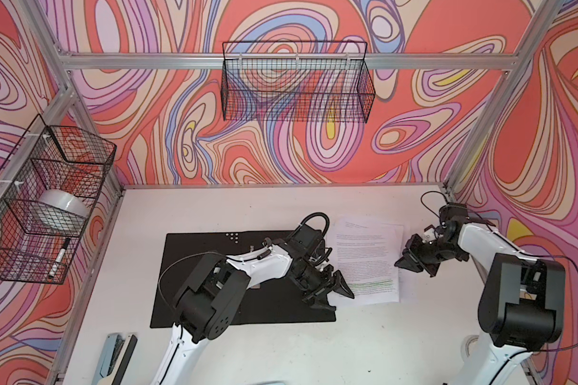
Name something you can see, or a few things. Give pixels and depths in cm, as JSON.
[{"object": "white tape roll in basket", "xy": [59, 202], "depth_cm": 75.1}]
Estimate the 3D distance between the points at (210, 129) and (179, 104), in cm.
11.8
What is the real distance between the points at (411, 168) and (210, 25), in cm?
80.8
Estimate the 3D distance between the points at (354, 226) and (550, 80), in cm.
60.9
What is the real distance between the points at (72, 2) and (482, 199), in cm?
126.3
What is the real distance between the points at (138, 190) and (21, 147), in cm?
48.5
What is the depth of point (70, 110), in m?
0.997
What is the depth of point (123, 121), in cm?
107.5
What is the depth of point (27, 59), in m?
0.819
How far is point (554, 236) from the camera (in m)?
0.817
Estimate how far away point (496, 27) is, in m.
0.882
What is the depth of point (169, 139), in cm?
113.3
